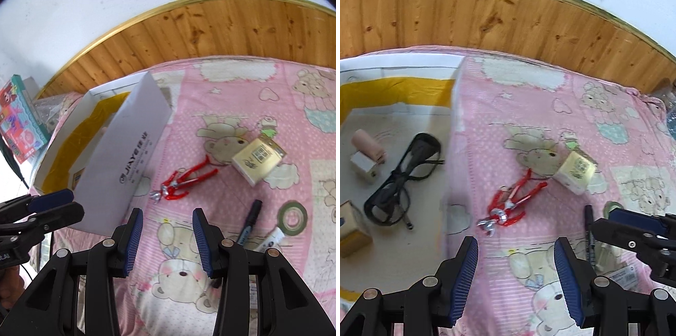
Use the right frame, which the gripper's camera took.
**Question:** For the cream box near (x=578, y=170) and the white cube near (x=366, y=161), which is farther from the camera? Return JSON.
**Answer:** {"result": "cream box"}

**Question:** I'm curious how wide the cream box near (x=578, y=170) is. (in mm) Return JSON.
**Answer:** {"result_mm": 55}

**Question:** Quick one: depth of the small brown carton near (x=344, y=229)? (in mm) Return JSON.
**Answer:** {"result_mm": 172}

